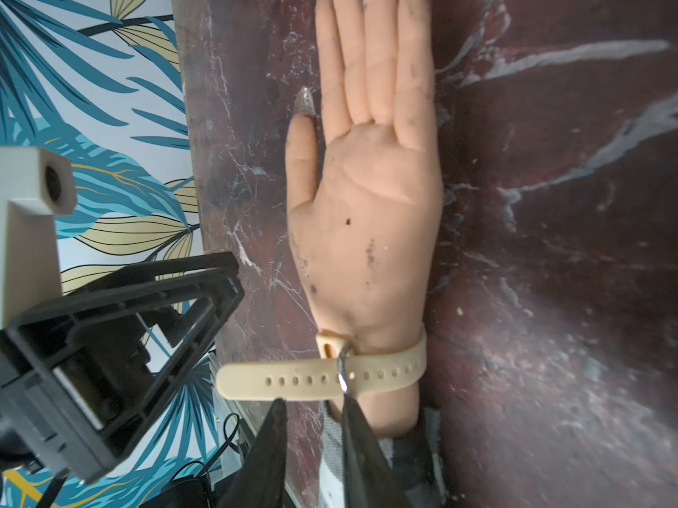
distance camera to the watch at 378,373: 12.0 centimeters.
estimated depth of pixel 406,164: 10.9 centimeters.
farther of pixel 650,371 and pixel 81,53: Pixel 81,53.
sensor-to-pixel 599,400 distance: 10.2 centimeters.
Euclidean the watch at 378,373–pixel 284,244: 16.3 centimeters.
which farther pixel 214,413 vs pixel 284,244: Pixel 214,413.
measured depth of pixel 363,466: 6.8 centimeters.
